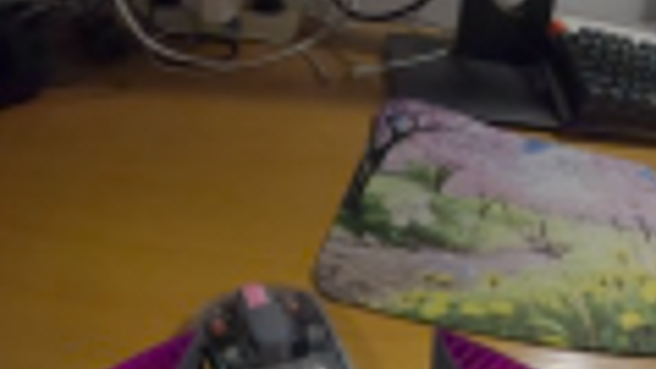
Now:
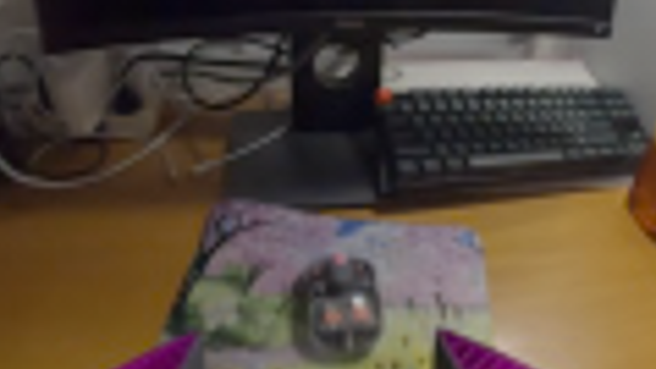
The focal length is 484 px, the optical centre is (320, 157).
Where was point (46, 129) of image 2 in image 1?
[167, 18]
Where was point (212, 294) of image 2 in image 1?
[395, 189]
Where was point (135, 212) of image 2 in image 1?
[281, 103]
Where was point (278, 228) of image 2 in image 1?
[460, 135]
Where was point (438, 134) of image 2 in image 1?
[615, 69]
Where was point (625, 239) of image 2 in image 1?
out of view
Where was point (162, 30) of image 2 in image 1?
out of view
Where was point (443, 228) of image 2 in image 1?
[625, 162]
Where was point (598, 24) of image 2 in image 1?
out of view
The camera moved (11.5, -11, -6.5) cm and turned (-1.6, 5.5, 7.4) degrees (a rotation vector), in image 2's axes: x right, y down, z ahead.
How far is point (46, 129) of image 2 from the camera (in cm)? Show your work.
In image 1: (167, 18)
Lens distortion: too large to triangulate
Estimated depth ≈ 58.3 cm
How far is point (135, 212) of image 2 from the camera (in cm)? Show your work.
In image 1: (281, 103)
Lens distortion: too large to triangulate
Estimated depth ≈ 48.2 cm
